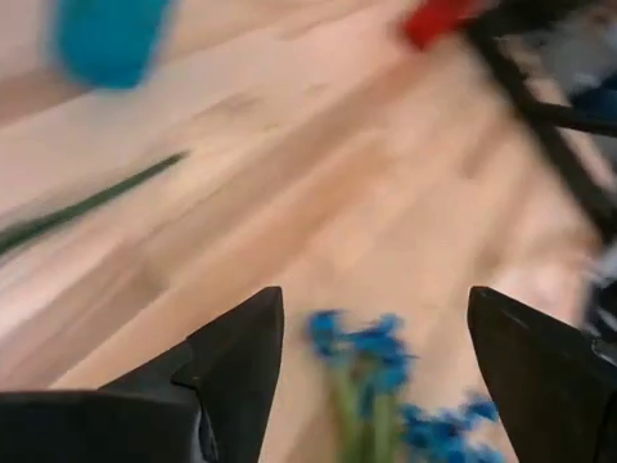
Can you tell if pixel (8,311) is more than 10 centimetres away from the camera?
a. No b. Yes
Answer: b
Judging from the image, how far is pixel (325,216) from pixel (337,199)?
a. 2.3 centimetres b. 4.6 centimetres
Answer: a
I want to know how far pixel (337,199) is from the camera.
a. 36.6 centimetres b. 17.1 centimetres
Answer: a
Depth order question: does pixel (289,284) come after pixel (388,261) going away from the camera?
a. Yes b. No
Answer: b
pixel (28,214) further than 46 centimetres from cam
a. No b. Yes
Answer: a
Is it more than 59 centimetres from the camera to pixel (325,216)?
a. Yes b. No
Answer: b
